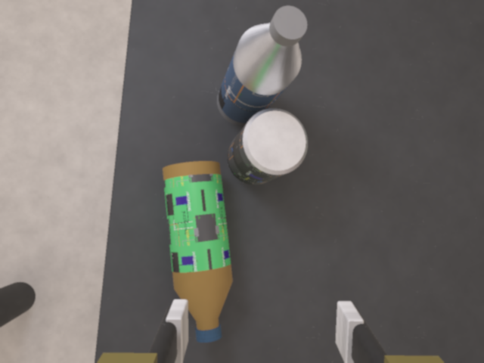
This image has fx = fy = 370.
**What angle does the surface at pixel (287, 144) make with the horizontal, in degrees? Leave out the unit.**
0

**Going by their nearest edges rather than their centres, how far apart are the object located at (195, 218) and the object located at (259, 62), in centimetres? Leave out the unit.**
7

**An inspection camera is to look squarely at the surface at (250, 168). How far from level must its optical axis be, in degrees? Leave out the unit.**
0

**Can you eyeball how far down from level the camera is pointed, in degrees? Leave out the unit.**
76

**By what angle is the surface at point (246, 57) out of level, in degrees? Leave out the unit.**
63

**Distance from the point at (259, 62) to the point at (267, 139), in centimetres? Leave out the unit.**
8

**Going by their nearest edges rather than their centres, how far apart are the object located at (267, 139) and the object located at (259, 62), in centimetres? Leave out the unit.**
1

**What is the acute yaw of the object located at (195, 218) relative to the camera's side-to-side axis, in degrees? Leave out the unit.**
83

